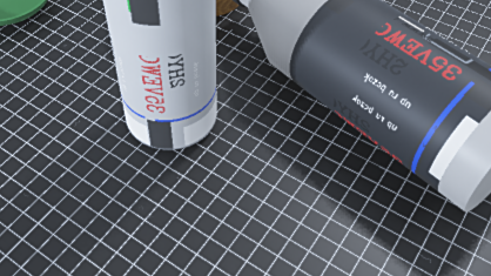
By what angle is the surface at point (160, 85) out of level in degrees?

approx. 90°

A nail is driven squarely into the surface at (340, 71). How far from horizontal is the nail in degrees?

approx. 28°

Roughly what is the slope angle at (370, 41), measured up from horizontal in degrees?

approx. 25°

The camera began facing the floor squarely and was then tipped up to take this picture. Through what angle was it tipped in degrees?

approx. 38°

